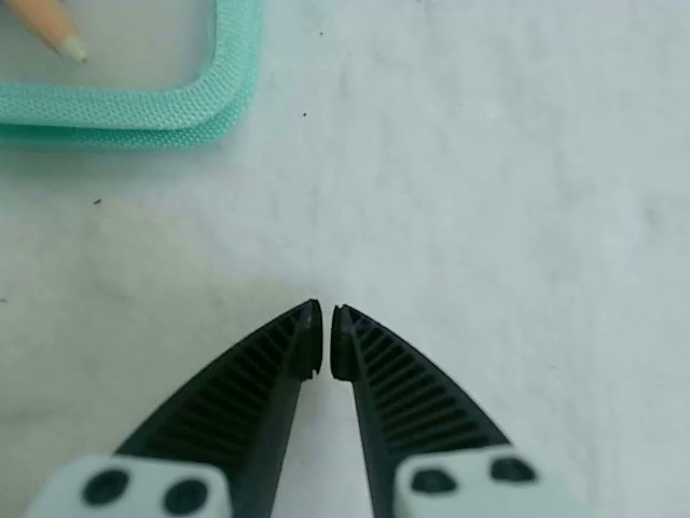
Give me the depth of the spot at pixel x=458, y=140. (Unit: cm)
16.5 centimeters.
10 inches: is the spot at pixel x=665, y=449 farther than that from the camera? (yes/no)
No.
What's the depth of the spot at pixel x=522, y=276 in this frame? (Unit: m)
0.162 meters.
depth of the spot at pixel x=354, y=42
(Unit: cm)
16.7 centimeters.
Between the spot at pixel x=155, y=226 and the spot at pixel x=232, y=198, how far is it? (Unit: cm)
2.6 centimeters.
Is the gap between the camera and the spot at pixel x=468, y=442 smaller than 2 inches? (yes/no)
No.
